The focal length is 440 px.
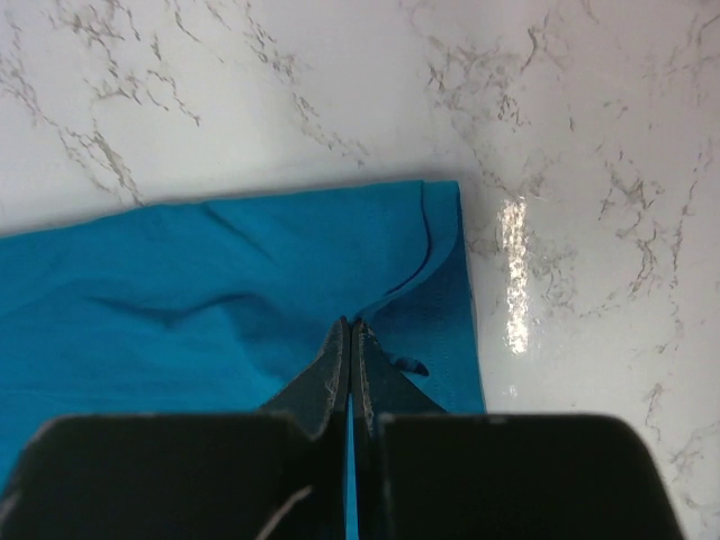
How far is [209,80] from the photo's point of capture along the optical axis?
7.35 inches

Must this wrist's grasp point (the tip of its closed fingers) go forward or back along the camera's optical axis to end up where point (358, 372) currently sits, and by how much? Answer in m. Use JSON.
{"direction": "back", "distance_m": 0.050}

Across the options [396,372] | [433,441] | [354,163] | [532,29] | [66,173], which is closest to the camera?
[433,441]

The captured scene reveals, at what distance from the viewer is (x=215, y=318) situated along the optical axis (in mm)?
217

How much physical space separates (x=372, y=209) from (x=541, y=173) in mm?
67

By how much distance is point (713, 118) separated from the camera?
15.0 centimetres

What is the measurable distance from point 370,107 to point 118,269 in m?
0.149

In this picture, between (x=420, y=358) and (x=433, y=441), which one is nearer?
(x=433, y=441)

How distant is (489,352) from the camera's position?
196 millimetres

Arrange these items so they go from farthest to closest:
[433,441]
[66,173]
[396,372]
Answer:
[66,173] → [396,372] → [433,441]

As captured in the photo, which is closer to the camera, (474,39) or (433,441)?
(433,441)

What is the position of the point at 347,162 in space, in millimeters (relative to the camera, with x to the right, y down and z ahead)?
(-5, -45, 184)

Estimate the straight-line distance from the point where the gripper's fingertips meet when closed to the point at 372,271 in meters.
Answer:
0.049

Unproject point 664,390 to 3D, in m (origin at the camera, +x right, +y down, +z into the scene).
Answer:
(0.129, 0.050, 0.183)

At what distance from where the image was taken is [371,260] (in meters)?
0.191

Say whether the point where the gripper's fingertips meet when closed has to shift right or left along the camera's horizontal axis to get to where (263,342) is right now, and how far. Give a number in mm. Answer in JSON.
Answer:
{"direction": "left", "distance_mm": 44}

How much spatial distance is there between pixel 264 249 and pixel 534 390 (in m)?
0.138

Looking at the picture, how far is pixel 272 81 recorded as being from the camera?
18.1 centimetres

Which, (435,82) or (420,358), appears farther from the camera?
(420,358)

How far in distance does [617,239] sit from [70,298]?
266 millimetres

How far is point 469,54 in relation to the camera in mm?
161

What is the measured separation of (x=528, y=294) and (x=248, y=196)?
130 mm

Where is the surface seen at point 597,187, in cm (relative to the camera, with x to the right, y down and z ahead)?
(9.1, -3.2, 16.5)

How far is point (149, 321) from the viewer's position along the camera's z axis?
0.745ft

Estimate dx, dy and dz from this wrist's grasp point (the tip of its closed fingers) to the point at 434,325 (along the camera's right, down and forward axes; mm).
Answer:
(36, 3, 46)

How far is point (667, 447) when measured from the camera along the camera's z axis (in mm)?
190

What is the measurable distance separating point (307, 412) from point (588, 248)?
14.3cm
